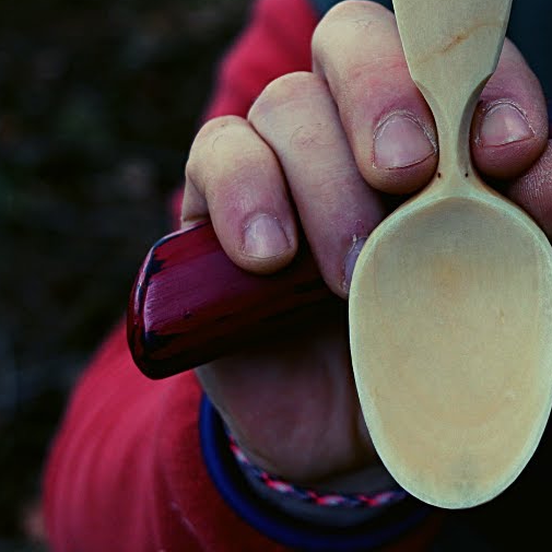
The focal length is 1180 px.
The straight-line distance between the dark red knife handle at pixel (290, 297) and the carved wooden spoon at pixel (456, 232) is 43 millimeters.
